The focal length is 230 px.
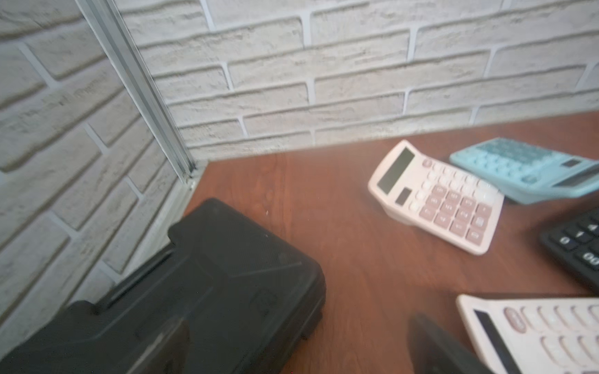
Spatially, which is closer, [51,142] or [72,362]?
[72,362]

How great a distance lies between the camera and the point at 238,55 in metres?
0.417

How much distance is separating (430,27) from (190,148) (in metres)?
0.513

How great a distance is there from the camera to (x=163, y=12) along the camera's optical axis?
1.209 feet

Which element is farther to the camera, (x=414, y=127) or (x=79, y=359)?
(x=414, y=127)

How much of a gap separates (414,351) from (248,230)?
19.6cm

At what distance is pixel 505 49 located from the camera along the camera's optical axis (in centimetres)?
40.4

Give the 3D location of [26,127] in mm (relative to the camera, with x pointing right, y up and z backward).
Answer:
(-291, 60, -248)

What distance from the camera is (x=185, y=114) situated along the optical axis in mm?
472

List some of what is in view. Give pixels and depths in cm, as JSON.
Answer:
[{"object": "flat black case", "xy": [174, 300], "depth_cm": 20.9}, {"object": "white-pink calculator", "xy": [561, 339], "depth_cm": 18.4}]

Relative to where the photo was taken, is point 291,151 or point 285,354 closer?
point 285,354

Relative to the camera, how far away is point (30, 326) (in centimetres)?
23.5

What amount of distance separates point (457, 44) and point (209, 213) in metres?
0.490

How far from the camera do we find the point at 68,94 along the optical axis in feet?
0.964

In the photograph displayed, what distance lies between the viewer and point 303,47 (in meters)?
0.414

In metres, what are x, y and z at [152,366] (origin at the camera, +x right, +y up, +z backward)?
(-0.047, -0.053, -0.072)

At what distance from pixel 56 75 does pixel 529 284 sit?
573mm

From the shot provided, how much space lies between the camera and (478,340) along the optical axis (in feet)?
0.597
